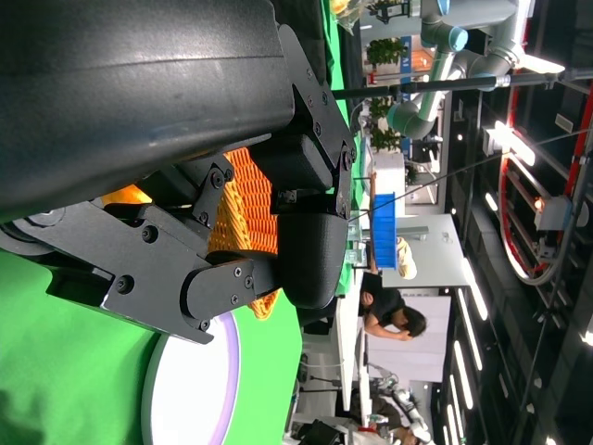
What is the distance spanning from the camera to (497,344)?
5.239 metres

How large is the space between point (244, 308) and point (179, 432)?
0.221m

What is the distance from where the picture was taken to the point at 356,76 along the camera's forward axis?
3.800ft

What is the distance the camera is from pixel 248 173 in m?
0.521

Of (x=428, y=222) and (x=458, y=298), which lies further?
(x=458, y=298)

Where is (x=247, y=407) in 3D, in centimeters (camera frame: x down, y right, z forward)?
(30.2, -9.1, 59.4)

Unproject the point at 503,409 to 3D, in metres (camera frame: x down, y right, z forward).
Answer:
(2.651, 2.859, 5.126)

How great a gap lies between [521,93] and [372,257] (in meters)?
4.636

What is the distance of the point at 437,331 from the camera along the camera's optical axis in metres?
4.481

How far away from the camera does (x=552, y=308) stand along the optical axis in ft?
14.108

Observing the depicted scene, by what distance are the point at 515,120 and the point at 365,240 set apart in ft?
15.612

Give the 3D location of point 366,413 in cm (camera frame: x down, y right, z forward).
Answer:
(154.2, 51.2, 292.7)

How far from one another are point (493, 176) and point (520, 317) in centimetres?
207.9

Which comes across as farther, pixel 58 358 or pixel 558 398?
pixel 558 398

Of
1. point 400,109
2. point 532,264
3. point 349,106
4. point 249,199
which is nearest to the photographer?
point 249,199

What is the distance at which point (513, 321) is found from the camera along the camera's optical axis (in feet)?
15.734

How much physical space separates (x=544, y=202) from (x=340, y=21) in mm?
4117

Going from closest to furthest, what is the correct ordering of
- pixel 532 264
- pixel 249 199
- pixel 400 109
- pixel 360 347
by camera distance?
pixel 249 199 → pixel 400 109 → pixel 360 347 → pixel 532 264

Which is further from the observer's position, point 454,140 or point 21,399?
point 454,140

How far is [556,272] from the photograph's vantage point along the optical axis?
13.834 feet

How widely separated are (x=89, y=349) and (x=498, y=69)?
166.3cm

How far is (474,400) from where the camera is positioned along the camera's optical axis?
5199 millimetres

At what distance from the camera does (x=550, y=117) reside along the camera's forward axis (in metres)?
4.429
